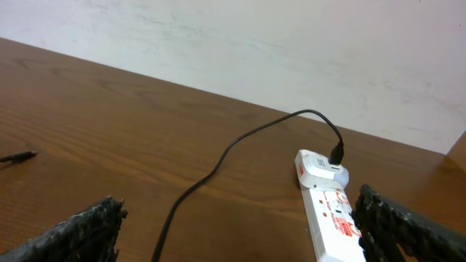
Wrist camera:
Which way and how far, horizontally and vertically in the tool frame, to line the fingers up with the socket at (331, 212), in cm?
It's 12.9 centimeters to the right and 15.1 centimeters down in the gripper's frame.
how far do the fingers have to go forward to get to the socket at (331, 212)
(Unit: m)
0.161 meters or so.
